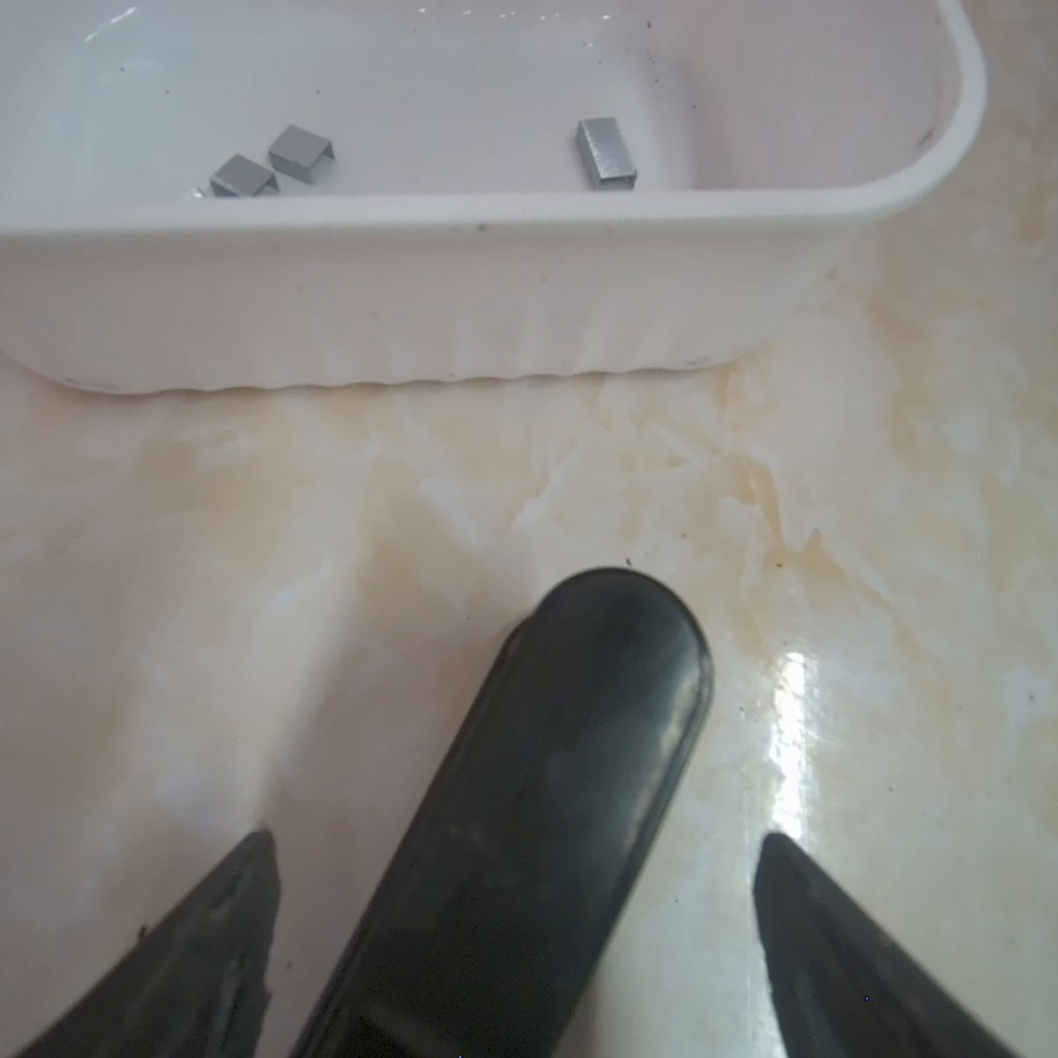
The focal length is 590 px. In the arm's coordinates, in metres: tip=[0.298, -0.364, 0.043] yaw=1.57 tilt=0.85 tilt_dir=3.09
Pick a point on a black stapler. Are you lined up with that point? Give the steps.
Black stapler: at (569, 780)
Spot straight below the gripper: (504, 863)
Gap right in the picture ~ 0.011 m
Gap up in the picture ~ 0.012 m
Picture right, in the arm's axes = (cos(yaw), sin(yaw)) = (cos(1.57), sin(1.57)) = (0.001, 1.000)
Picture up, in the arm's axes = (-sin(yaw), cos(yaw)) = (-1.000, 0.001)
Move = gap right * picture right + gap up * picture up = 0.011 * (0.001, 1.000) + 0.012 * (-1.000, 0.001) = (-0.012, 0.011) m
Target = tip + move = (0.298, -0.364) + (-0.012, 0.011) = (0.286, -0.353) m
Length of the move = sqrt((-0.012)**2 + 0.011**2) = 0.016 m
Lined up (within 0.02 m)? 0.016 < 0.02, so yes
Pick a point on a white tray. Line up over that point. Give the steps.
White tray: at (421, 302)
Spot straight below the gripper: (504, 863)
Gap right in the picture ~ -0.017 m
Gap up in the picture ~ 0.097 m
Picture right, in the arm's axes = (cos(yaw), sin(yaw)) = (cos(1.57), sin(1.57)) = (0.001, 1.000)
Picture up, in the arm's axes = (-sin(yaw), cos(yaw)) = (-1.000, 0.001)
Move = gap right * picture right + gap up * picture up = -0.017 * (0.001, 1.000) + 0.097 * (-1.000, 0.001) = (-0.097, -0.017) m
Target = tip + move = (0.298, -0.364) + (-0.097, -0.017) = (0.201, -0.381) m
Length of the move = sqrt((-0.097)**2 + (-0.017)**2) = 0.098 m
Already lined up (within 0.02 m)? 0.098 >= 0.02, so no
